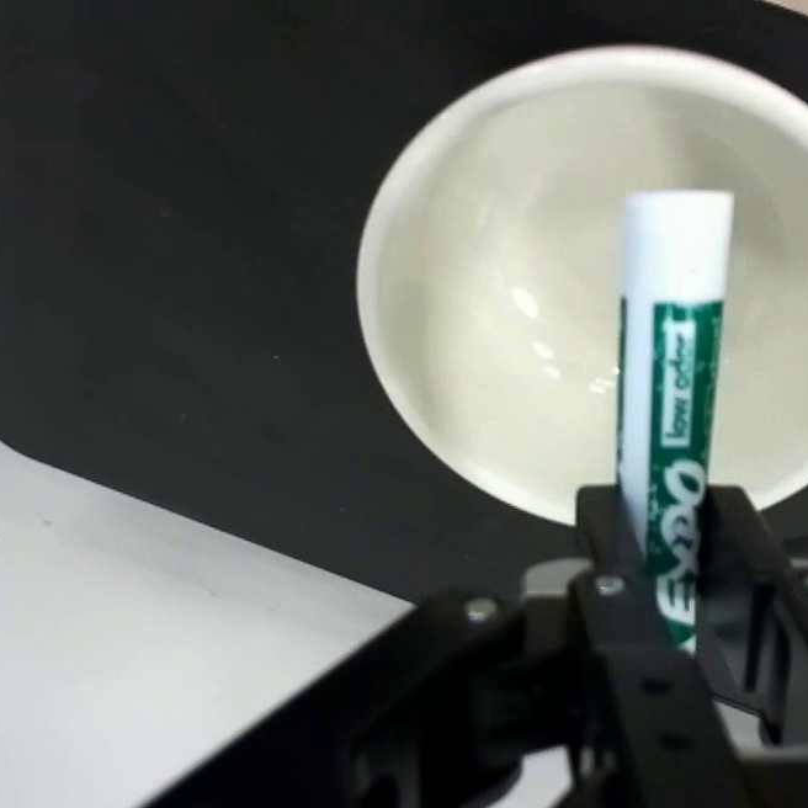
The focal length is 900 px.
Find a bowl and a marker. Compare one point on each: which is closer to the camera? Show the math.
Bowl: pixel (463, 345), depth: about 24.1 cm
Marker: pixel (671, 394), depth: about 15.1 cm
Comparison: 15.1 < 24.1
Closer to the camera: marker
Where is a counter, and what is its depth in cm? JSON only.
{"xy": [192, 309], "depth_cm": 30.6}
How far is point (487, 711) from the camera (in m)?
0.119
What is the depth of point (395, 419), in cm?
31.9
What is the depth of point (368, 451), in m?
0.330
